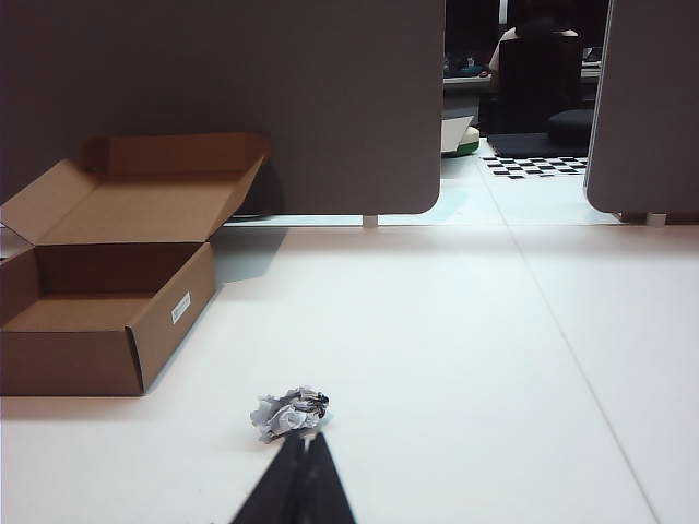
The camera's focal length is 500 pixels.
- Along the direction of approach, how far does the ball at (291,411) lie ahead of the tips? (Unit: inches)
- Depth-wise, along the approach, the ball at (291,411) lies in front of the fingers by 7.0 in.
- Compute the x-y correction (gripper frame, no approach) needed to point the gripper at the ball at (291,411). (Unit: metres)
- The in-plane displacement from the gripper axis to the ball at (291,411) amounts to 0.040 m to the left and 0.188 m down.
